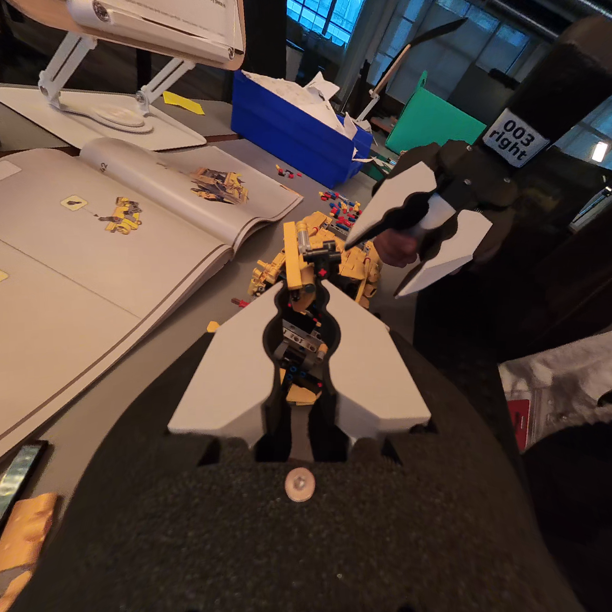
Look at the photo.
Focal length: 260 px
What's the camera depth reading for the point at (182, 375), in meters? about 0.077 metres
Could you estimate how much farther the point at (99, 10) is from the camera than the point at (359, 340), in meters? about 0.139 metres
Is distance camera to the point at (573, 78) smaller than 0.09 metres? nope
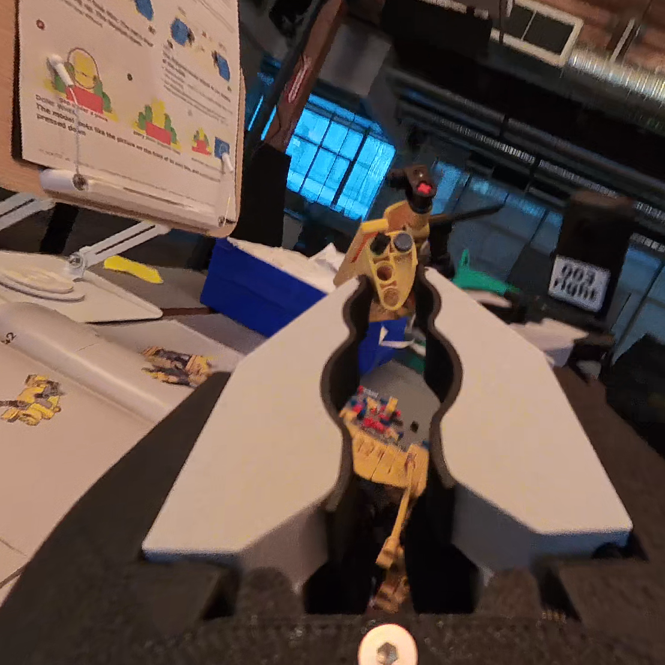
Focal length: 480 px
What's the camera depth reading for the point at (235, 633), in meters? about 0.054 metres
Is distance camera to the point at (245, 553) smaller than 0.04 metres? nope
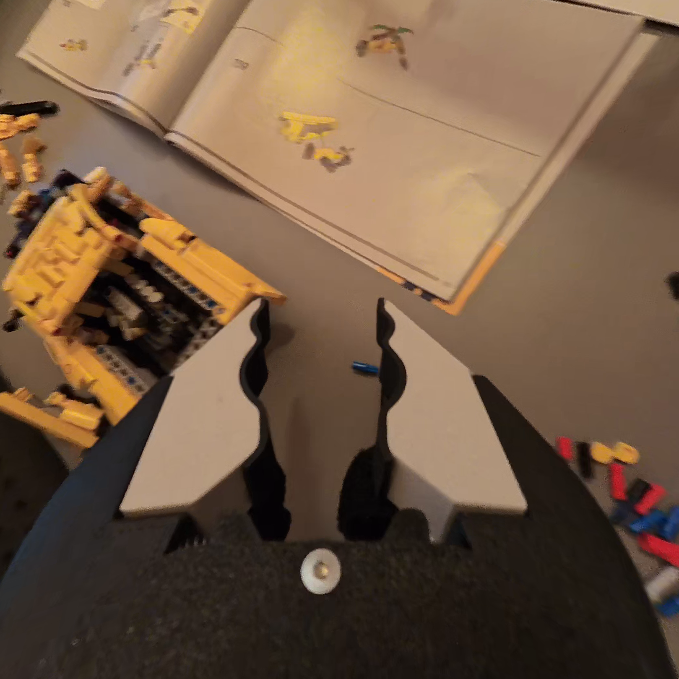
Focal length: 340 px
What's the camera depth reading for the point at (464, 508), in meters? about 0.063 metres
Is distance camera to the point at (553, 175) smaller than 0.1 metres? nope
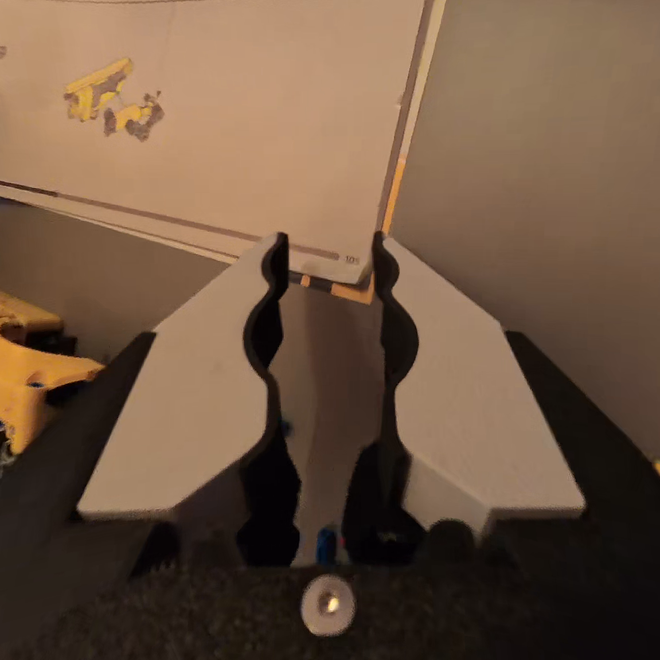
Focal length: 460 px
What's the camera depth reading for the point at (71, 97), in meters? about 0.208 metres
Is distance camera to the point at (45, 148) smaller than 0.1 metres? nope
